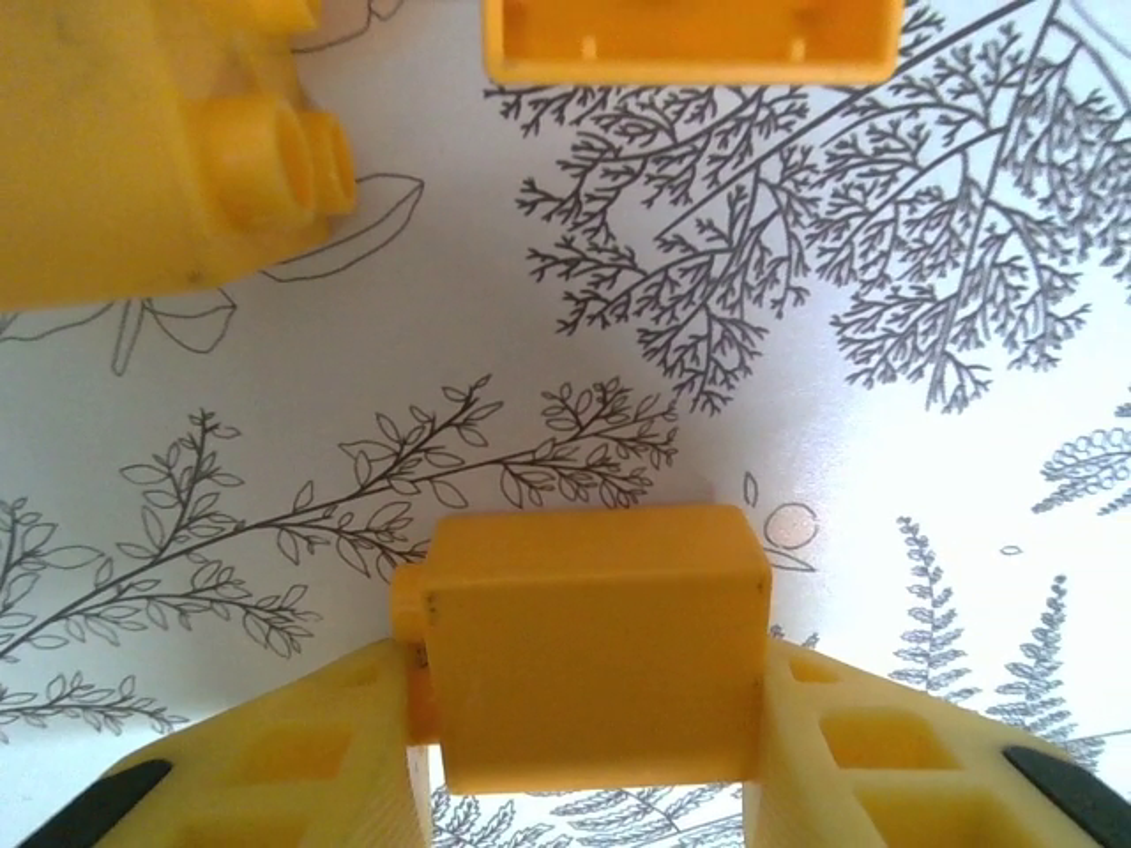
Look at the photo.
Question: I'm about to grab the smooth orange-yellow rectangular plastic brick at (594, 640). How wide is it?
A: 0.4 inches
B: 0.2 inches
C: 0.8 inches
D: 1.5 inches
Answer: D

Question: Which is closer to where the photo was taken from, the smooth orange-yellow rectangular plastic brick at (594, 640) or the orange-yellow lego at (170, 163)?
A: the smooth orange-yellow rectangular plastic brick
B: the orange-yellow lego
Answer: B

